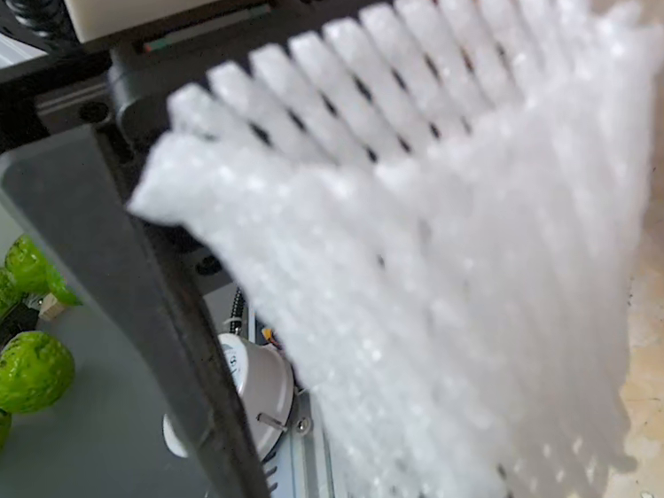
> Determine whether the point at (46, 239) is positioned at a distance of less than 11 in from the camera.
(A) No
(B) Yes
(B)
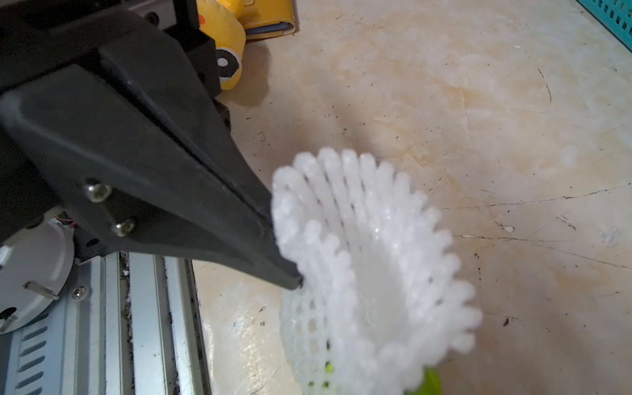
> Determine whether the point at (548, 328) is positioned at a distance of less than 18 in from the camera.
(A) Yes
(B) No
(A)
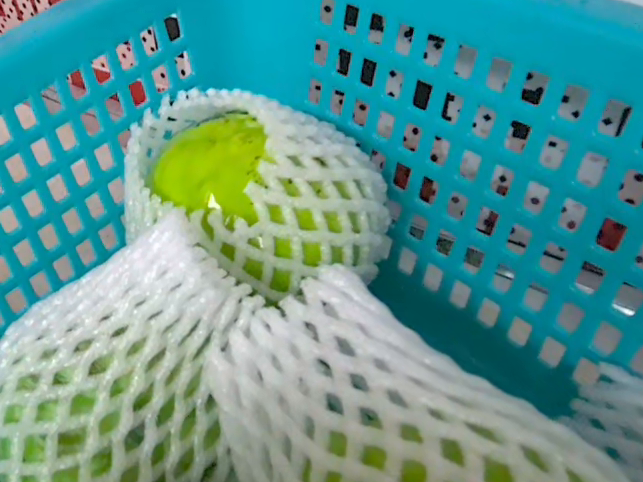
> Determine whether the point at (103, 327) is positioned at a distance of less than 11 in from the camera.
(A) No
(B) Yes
(B)
